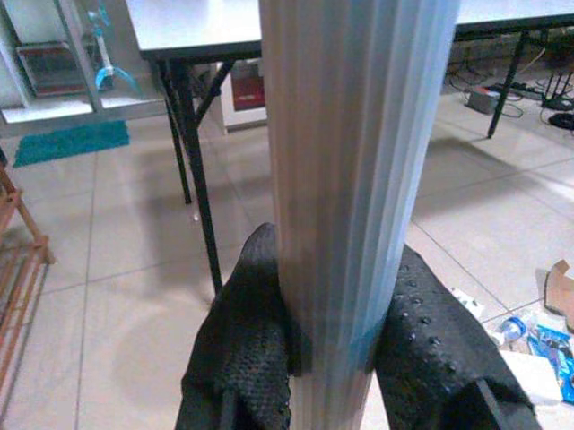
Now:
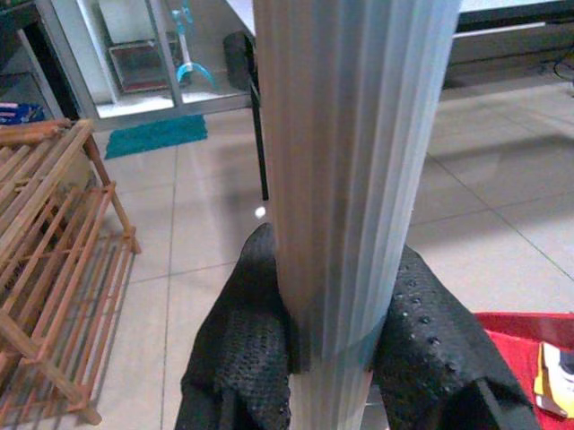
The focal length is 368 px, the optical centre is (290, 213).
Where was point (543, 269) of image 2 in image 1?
[437, 255]
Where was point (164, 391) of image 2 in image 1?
[79, 399]
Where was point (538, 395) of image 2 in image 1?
hidden
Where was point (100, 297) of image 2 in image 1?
[7, 311]
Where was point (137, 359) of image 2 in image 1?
[50, 370]
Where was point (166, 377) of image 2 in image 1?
[82, 385]
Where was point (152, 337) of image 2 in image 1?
[67, 346]
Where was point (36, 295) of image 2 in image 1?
out of view
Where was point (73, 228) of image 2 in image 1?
out of view
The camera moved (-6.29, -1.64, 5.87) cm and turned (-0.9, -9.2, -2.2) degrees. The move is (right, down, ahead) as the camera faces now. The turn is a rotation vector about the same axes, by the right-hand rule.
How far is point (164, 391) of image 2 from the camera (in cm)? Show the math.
In image 1: (79, 399)
Lens distortion: small
With the camera's turn undone = (79, 399) rotated by (0.9, 9.2, 2.2) degrees = (147, 372)
Shift in y = 372 − 391 = -19 px
Pixels from centre = 372 − 213 = 159 px
Depth = (focal length × move down − pixels from centre × move ahead) ÷ shift = (368 × (-1.64) − 159 × 5.87) ÷ (-19) = (-603.52 − 933.33) ÷ (-19) = -1536.85 ÷ (-19) = 80.9 cm
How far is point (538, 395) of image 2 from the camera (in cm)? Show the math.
In image 1: hidden, so can't triangulate
Depth by eye ≈ 50.3 cm
